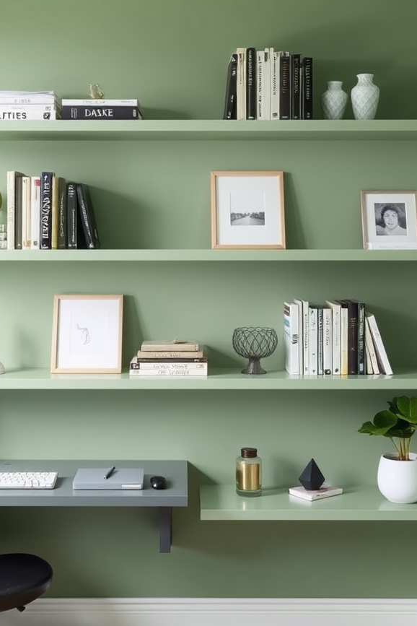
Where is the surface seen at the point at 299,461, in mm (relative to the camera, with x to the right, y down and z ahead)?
(332, 542, 3156)

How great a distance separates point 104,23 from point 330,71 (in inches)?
33.0

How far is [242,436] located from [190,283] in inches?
23.3

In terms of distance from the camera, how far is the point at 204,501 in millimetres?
2958

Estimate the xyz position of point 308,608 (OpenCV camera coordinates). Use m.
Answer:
(0.36, 1.08, 3.17)

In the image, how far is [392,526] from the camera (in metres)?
3.19

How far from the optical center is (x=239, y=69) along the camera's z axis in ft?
9.28

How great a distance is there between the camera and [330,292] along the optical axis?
3116 millimetres

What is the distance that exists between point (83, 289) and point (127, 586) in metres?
1.10

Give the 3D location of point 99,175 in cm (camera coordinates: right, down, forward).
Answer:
(-40, -50, 305)

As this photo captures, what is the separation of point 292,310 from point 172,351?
44cm

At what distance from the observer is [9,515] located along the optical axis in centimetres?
312

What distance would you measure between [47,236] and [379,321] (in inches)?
48.7

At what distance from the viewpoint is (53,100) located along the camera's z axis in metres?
2.82

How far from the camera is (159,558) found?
124 inches

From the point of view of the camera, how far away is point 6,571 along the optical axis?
2.68 metres

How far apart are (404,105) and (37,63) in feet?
4.38

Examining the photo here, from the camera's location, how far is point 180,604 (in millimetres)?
3162
